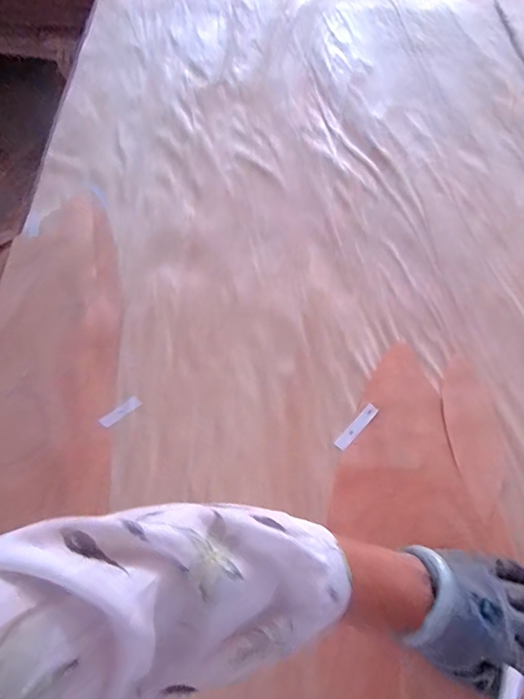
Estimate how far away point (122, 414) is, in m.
0.432
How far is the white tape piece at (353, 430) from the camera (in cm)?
43.7
